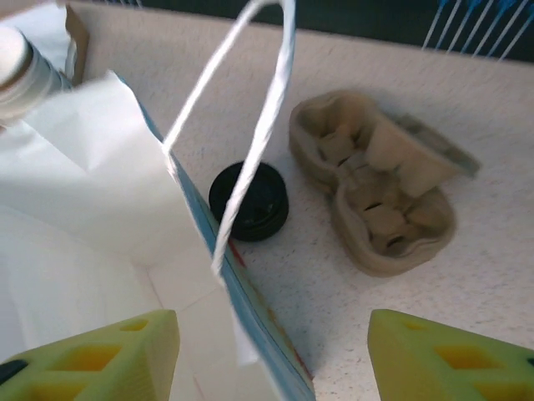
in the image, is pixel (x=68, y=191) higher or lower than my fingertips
Higher.

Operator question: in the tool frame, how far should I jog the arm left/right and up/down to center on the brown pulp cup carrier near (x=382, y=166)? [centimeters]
Right by 10.1 centimeters / down by 2.8 centimeters.

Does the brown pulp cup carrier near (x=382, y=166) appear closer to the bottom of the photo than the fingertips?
No.

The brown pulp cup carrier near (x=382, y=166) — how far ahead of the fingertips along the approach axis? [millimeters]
About 211 millimeters.

